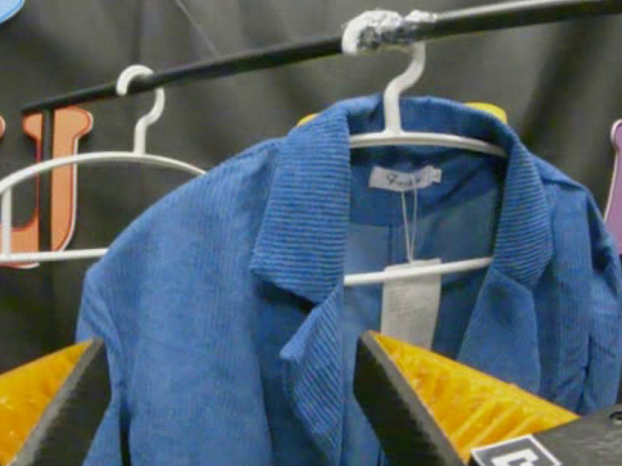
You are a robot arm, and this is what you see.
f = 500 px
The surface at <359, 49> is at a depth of 0.28 meters.
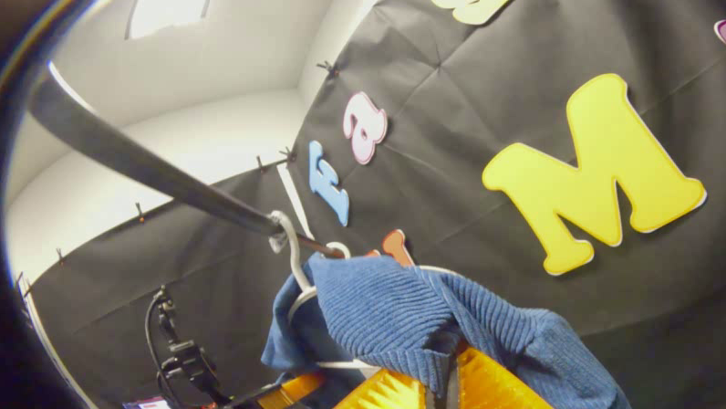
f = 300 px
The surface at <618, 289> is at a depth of 0.34 meters.
